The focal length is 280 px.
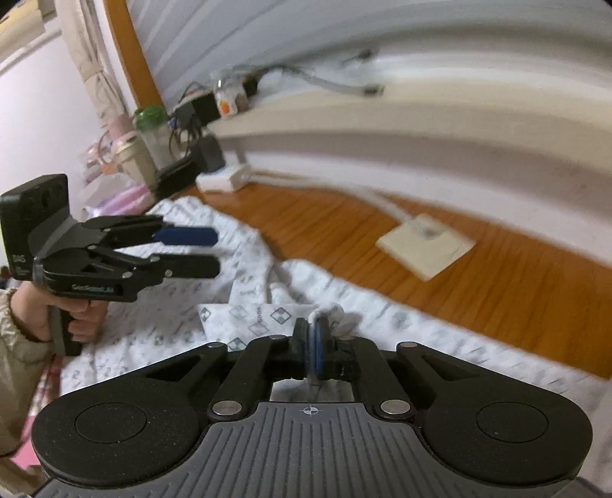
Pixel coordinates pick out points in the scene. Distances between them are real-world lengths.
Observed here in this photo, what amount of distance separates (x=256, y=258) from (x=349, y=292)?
8.8 centimetres

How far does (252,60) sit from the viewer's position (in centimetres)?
42.9

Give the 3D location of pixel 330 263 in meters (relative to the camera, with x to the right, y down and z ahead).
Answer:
(0.016, 0.005, 0.242)

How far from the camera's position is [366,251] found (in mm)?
241

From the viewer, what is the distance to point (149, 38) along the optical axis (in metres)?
0.672

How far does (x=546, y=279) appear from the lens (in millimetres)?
156

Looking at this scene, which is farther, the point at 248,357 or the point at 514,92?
the point at 514,92

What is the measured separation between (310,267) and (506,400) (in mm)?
184

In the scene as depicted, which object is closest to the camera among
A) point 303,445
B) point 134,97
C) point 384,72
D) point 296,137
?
point 303,445

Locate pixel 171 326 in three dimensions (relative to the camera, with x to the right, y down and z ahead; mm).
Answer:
(-117, 58, 215)

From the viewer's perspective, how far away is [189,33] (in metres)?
0.508

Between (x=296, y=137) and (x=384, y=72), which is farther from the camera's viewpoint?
(x=296, y=137)

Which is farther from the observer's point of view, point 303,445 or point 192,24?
point 192,24

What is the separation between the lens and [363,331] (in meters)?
0.167

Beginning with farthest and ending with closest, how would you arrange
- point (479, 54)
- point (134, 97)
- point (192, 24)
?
point (134, 97), point (192, 24), point (479, 54)

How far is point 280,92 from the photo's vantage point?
400 millimetres

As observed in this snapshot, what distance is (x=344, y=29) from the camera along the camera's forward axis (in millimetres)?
273

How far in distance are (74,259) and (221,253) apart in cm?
14.7

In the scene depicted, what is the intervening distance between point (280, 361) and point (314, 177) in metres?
0.333

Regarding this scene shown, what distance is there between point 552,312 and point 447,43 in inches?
10.90

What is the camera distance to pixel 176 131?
632 millimetres

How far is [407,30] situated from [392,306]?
28.7cm

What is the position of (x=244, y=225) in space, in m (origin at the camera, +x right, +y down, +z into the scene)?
(-0.076, -0.036, 0.318)
